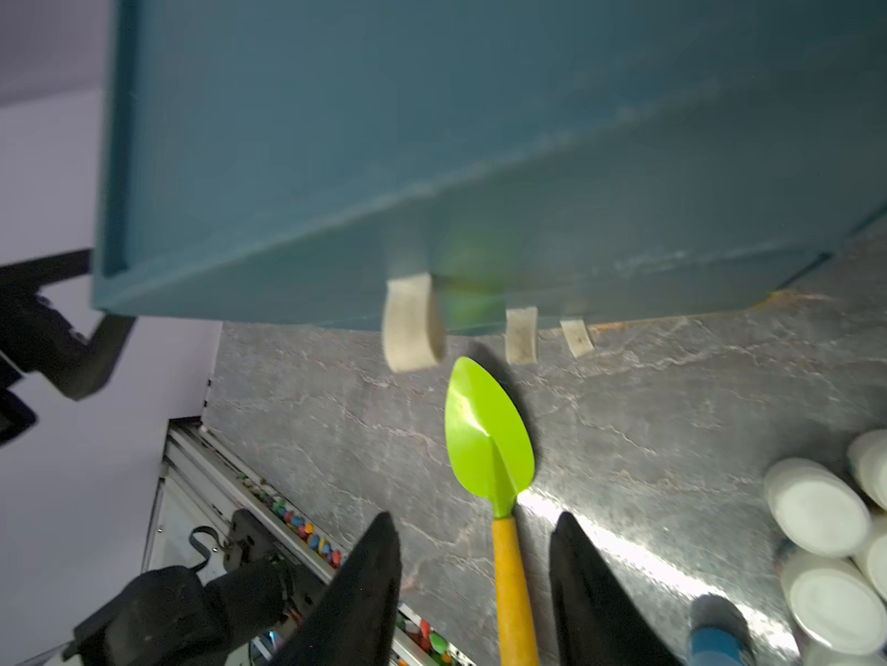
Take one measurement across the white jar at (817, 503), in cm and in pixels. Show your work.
Physical span ~ 3.4 cm
Edges: (789, 538), (838, 478)
Span in the image = sqrt((838 - 789)**2 + (538 - 478)**2) = 77 px
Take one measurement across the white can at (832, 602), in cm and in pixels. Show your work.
Physical span ~ 3.4 cm
Edges: (804, 631), (861, 575)
Span in the image = sqrt((861 - 804)**2 + (631 - 575)**2) = 80 px
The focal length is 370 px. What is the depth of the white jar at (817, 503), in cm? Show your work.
Distance from the camera = focal length * physical span / span in the image = 370 * 3.4 / 77 = 16.3 cm
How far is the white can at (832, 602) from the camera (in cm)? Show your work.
Distance from the camera = focal length * physical span / span in the image = 370 * 3.4 / 80 = 15.7 cm
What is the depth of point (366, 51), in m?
0.052
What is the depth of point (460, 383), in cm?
28.5
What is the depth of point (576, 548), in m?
0.082
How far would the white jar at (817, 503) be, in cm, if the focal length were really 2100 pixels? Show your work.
Distance from the camera = focal length * physical span / span in the image = 2100 * 3.4 / 77 = 92.7 cm
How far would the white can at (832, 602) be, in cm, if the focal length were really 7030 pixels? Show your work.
Distance from the camera = focal length * physical span / span in the image = 7030 * 3.4 / 80 = 298.8 cm
